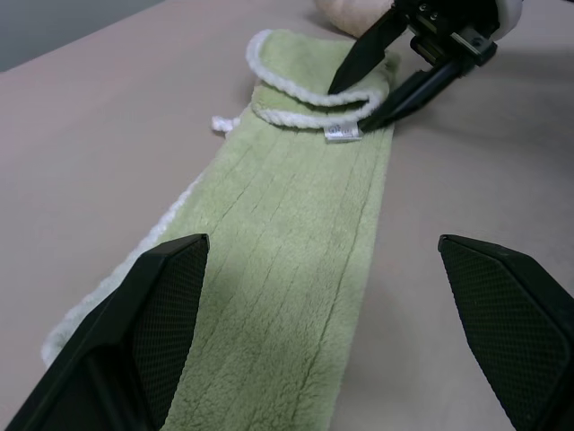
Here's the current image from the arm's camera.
Between the surface at (446,83) and the surface at (477,327), which is at greater depth?
surface at (446,83)
Estimate how far from the lens the surface at (378,165) is. In cm, please. No need to be exact.
23
Which is the far one, the surface at (259,67) or the surface at (345,264)?
surface at (259,67)
If I'm looking through this camera, how far away is the surface at (108,259) in cm? No need to be exact.
19
